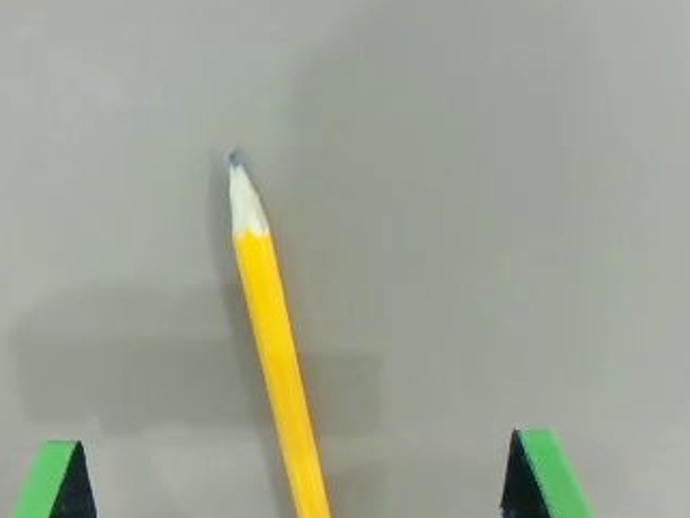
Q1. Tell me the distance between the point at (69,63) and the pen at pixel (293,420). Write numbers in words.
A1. nine centimetres

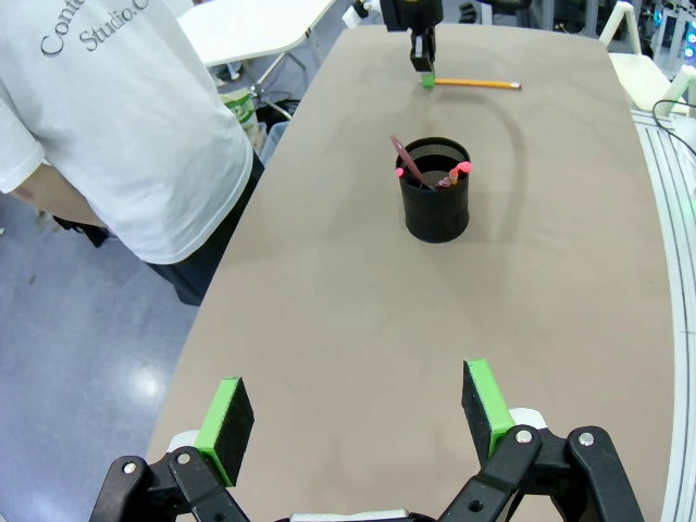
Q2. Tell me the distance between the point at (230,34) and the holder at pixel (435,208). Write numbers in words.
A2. ninety-five centimetres

